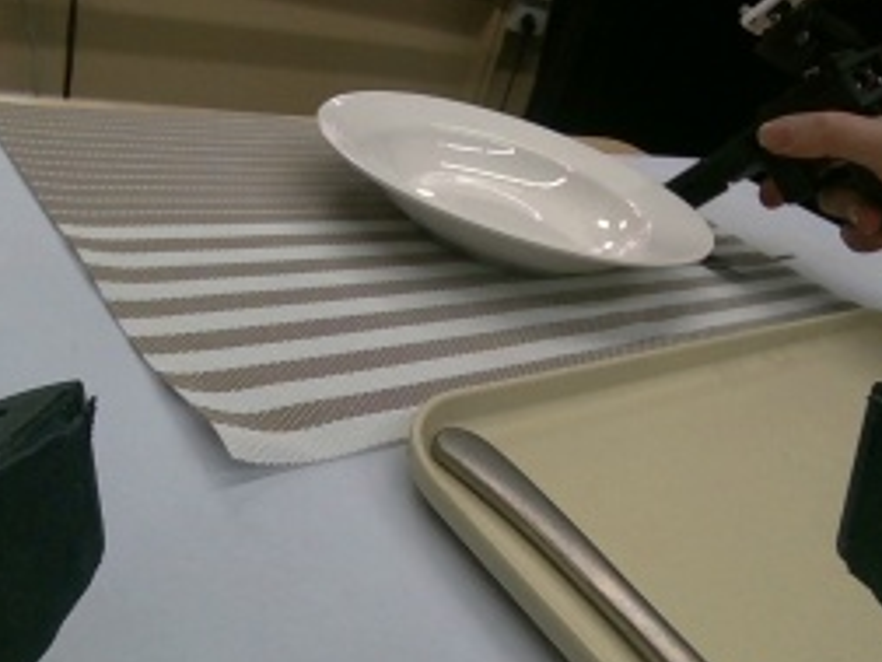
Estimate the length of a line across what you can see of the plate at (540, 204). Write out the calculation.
Real size: about 19.3 cm
Opposite edges: (321, 128), (703, 256)
Size in the image = sqrt((703 - 321)^2 + (256 - 128)^2) = 403 px
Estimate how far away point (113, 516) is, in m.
0.18
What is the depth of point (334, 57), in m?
1.68
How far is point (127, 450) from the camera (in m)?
0.20
